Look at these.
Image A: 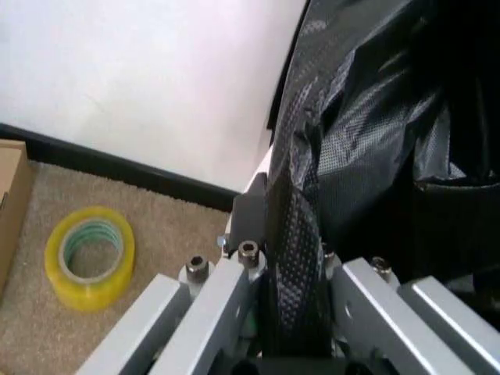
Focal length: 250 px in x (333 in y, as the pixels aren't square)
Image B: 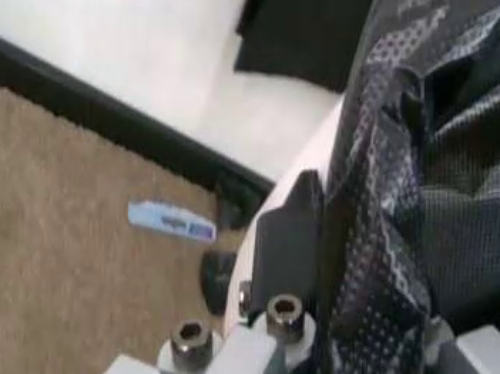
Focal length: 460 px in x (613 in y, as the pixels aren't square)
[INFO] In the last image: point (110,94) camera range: 52.9 cm.
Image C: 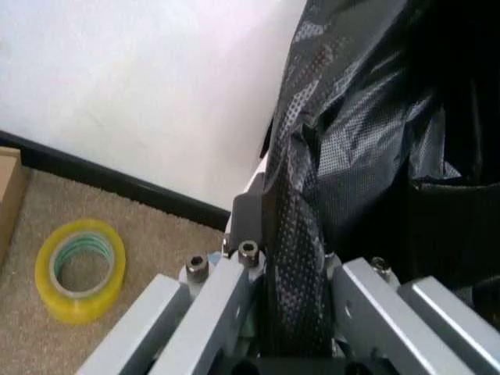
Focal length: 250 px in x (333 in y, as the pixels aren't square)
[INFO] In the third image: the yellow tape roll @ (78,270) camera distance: 42.8 cm.
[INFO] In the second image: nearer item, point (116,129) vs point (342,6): Point (342,6).
